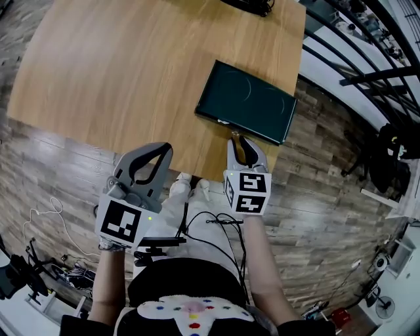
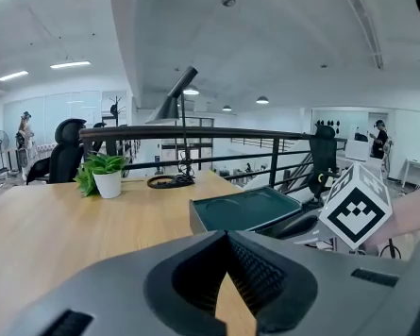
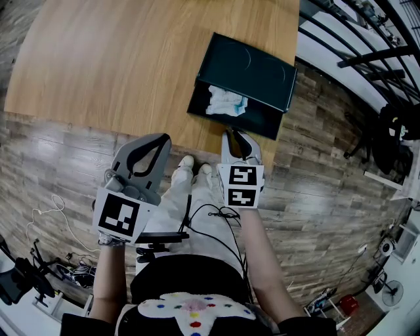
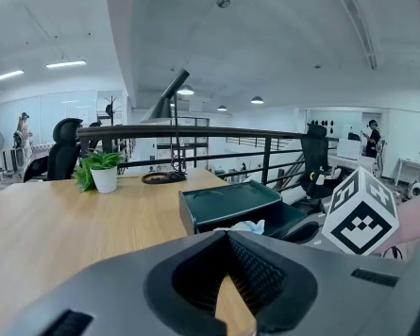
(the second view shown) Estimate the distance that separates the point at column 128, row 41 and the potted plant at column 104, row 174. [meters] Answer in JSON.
{"value_m": 2.03}

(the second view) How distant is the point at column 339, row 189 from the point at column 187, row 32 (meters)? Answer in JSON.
{"value_m": 4.29}

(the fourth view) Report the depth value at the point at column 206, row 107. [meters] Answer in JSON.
{"value_m": 7.20}

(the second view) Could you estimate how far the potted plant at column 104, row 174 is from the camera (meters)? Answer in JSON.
{"value_m": 0.47}

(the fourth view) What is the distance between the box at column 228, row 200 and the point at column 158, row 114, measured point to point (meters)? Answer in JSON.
{"value_m": 0.50}

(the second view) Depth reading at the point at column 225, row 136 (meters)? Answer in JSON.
{"value_m": 1.10}

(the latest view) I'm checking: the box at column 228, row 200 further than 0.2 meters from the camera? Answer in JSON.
{"value": true}

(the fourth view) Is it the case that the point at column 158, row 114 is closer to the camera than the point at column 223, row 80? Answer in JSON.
{"value": true}

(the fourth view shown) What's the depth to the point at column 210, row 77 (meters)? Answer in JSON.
{"value_m": 5.11}

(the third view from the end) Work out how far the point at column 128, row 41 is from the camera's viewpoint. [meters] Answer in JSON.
{"value_m": 1.39}

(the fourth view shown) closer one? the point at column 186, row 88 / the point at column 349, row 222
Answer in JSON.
{"value": "point at column 349, row 222"}

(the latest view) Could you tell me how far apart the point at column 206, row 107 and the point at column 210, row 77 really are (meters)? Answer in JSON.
{"value_m": 2.13}

